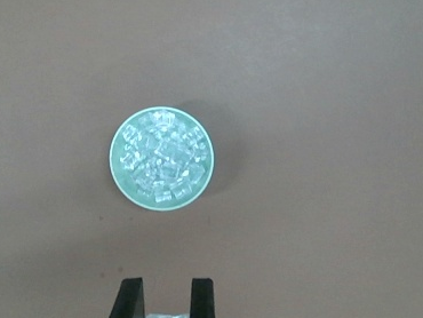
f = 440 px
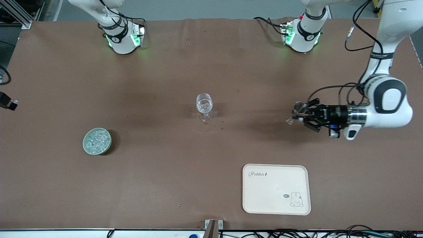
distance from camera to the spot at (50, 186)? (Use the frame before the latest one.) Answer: 24.6 in
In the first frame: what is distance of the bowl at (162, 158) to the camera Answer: 22.9 in
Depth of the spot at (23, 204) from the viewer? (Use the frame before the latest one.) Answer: 24.7 in
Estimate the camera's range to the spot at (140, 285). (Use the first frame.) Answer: 6.7 in
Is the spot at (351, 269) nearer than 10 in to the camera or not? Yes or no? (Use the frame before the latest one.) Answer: no
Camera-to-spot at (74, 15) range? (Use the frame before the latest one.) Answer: 23.3 in
